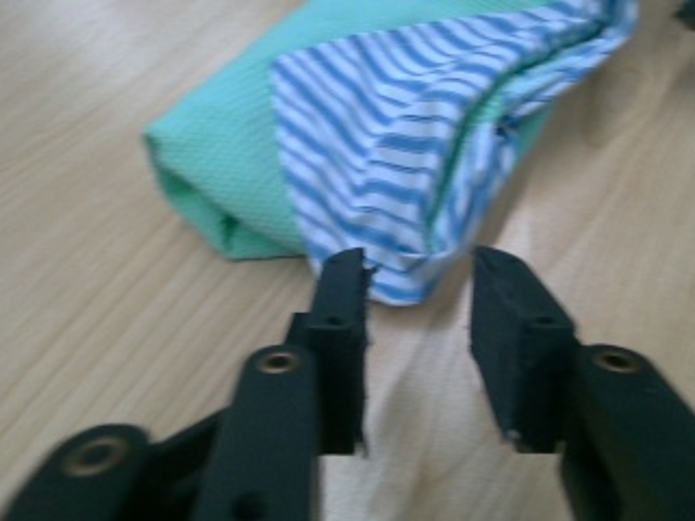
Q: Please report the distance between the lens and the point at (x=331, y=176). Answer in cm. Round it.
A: 15
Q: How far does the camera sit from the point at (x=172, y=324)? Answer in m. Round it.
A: 0.16
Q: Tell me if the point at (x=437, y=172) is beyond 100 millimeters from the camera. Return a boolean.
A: true
